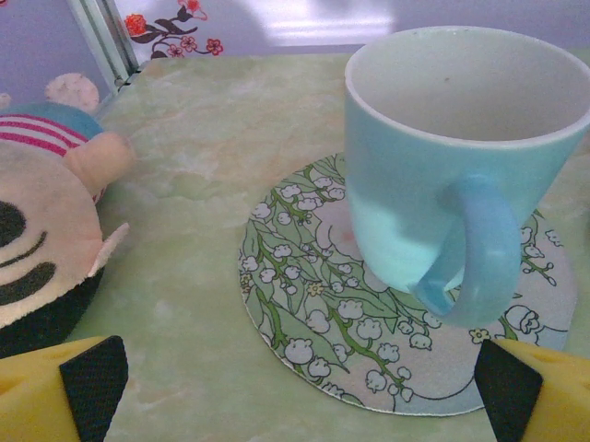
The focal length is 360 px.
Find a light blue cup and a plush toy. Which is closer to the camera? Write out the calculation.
Light blue cup: at (456, 160), depth ≈ 10.4 cm
Plush toy: at (42, 249), depth ≈ 14.5 cm
Comparison: 10.4 < 14.5
Closer to the camera: light blue cup
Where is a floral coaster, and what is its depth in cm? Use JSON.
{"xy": [304, 304], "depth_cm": 18.6}
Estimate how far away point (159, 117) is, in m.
0.326
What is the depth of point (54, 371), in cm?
7.3
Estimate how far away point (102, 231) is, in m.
0.234
